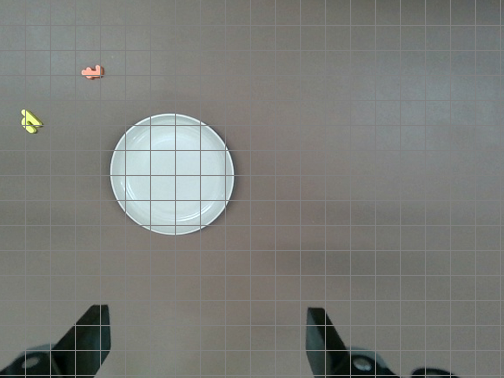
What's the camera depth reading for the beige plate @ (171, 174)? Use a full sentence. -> The picture puts the beige plate @ (171, 174) at a depth of 561 mm.
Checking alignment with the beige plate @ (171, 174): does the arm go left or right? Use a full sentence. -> With the gripper as reference, the beige plate @ (171, 174) sits to the left.
